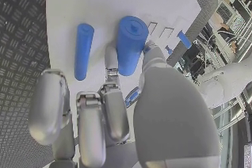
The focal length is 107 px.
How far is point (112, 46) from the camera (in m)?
0.131
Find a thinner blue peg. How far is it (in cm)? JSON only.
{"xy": [83, 51], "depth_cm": 8.4}
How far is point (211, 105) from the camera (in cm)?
30.8
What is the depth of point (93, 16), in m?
0.086
